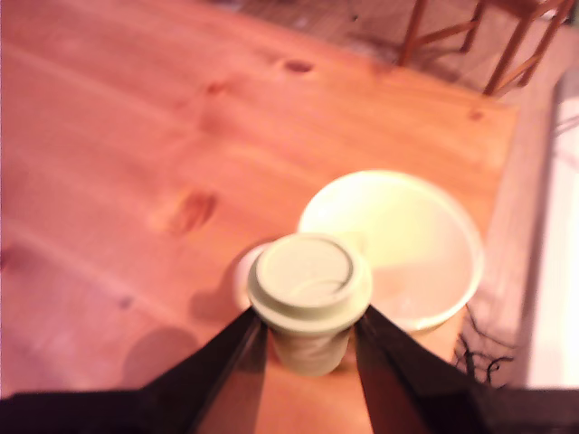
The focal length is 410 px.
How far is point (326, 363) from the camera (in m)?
0.132
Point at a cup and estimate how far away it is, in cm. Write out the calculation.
Location: (308, 280)
Endpoints: (250, 272), (352, 323)
Span in pixels = √((352 - 250)² + (323 - 272)²) = 114 px
Real span ≈ 3.2 cm
Distance from the camera = focal length × real span / span in pixels = 410 × 3.2 / 114 = 11.5 cm
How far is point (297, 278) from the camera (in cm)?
11.2
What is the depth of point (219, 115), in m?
0.368
